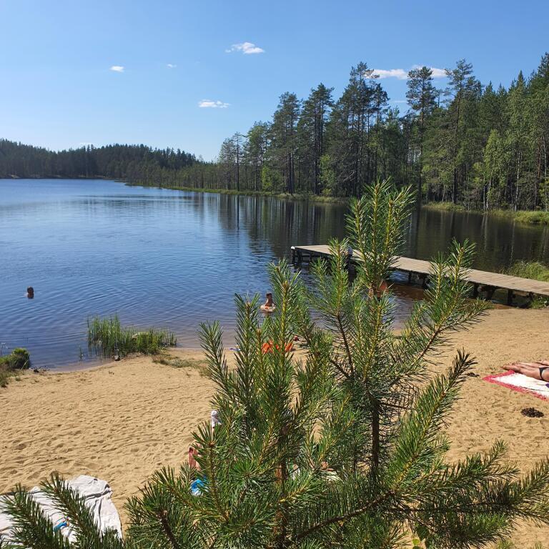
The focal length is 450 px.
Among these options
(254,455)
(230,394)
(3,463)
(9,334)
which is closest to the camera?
(254,455)

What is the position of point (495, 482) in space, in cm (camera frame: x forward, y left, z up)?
(215, -105, -99)

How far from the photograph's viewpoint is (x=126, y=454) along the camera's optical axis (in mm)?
8258

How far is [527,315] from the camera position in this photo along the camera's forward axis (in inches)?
736

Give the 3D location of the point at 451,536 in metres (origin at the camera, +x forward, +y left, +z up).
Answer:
(1.91, -0.75, -1.11)

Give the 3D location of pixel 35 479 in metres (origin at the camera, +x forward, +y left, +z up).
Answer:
(7.38, 3.92, -3.35)

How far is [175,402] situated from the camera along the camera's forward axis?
10688 millimetres

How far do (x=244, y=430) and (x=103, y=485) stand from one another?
5955mm

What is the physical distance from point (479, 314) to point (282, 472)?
43.2 inches

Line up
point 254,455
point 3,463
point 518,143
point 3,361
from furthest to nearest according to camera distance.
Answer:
point 518,143
point 3,361
point 3,463
point 254,455

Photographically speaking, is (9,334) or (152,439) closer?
(152,439)

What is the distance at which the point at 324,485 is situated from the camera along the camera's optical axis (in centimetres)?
188

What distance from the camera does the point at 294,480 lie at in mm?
1747

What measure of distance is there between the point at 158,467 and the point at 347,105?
77.9 metres

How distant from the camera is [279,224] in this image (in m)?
51.4

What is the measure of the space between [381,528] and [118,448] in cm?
785

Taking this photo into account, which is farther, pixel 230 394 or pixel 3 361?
pixel 3 361

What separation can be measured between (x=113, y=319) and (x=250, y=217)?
4280 cm

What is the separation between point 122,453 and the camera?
27.2 ft

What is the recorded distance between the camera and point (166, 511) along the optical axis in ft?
5.06

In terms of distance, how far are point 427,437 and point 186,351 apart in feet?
48.1

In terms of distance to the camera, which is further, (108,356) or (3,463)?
(108,356)

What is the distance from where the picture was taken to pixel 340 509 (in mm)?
1913
